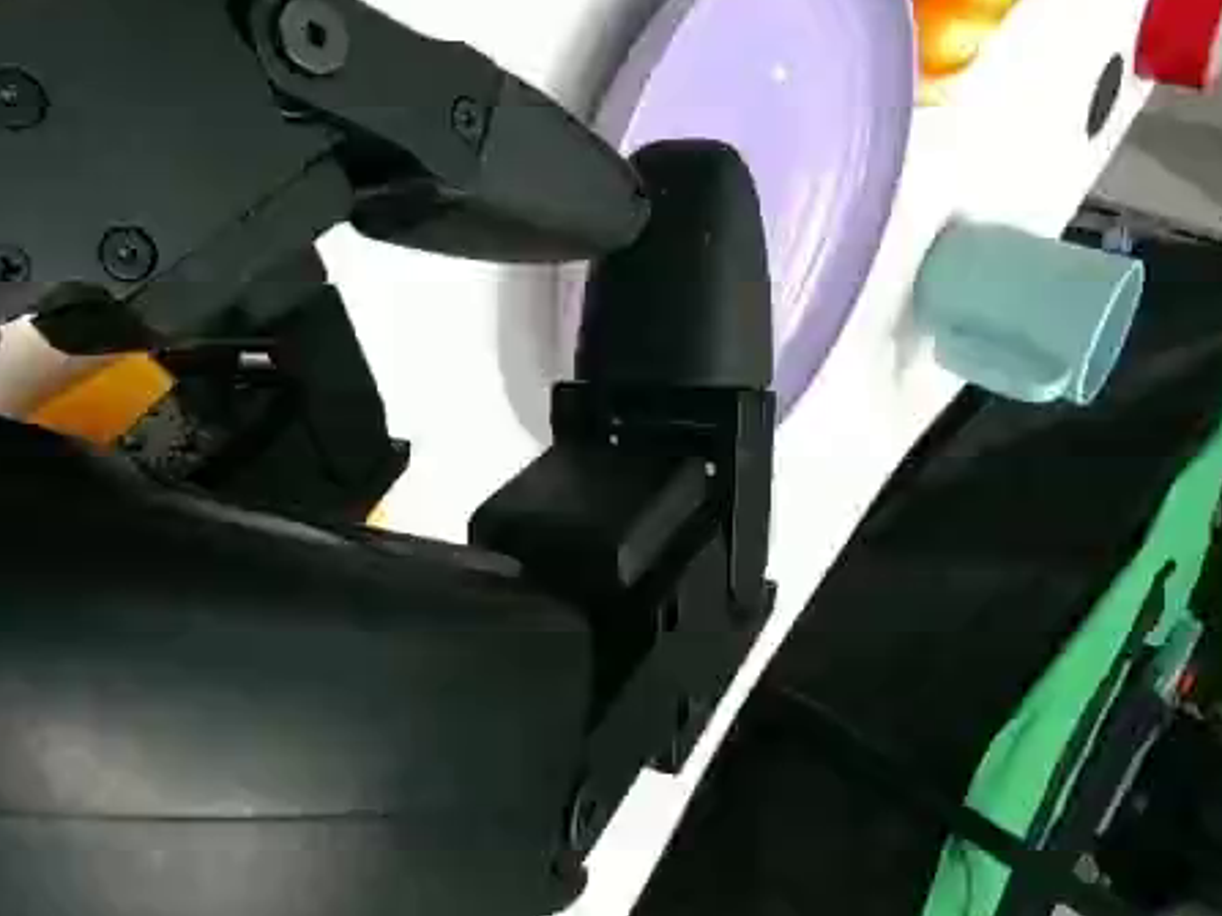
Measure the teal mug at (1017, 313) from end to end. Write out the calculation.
Physical size ≈ 11.1 cm
Edge pixels: (916, 287), (1122, 341)
Size in pixels = √((1122 - 916)² + (341 - 287)²) = 213 px
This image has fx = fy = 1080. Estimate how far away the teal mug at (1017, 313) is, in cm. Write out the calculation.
Depth = focal length · physical size / size in pixels = 1080 · 11.1 / 213 = 56.3 cm
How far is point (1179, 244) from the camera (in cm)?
115.5
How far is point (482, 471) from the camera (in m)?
0.327
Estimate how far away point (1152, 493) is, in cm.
99.1
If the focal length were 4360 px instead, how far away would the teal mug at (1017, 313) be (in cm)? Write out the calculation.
Depth = focal length · physical size / size in pixels = 4360 · 11.1 / 213 = 227.2 cm
